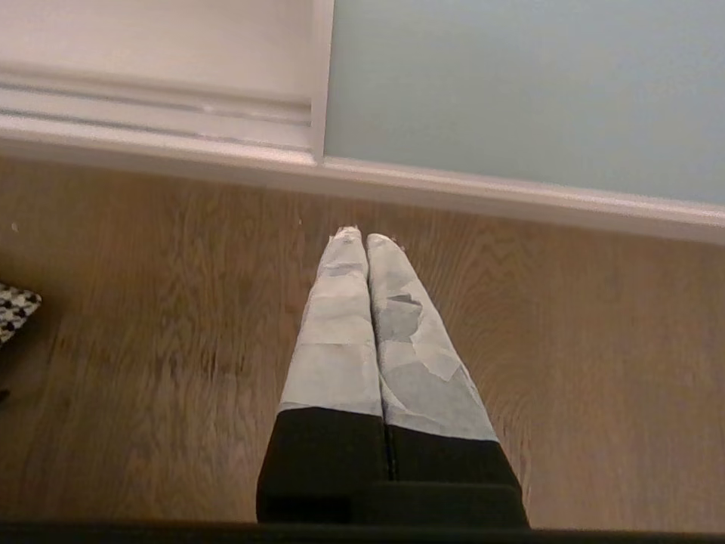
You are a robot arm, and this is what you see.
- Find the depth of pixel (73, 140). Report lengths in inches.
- Maybe 24.8 in.
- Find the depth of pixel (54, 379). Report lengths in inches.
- Maybe 23.6 in.
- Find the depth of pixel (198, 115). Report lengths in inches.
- Maybe 25.6 in.
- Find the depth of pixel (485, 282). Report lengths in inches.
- Maybe 28.1 in.
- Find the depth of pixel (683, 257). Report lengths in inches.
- Maybe 30.2 in.
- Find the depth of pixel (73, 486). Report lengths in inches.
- Maybe 22.5 in.
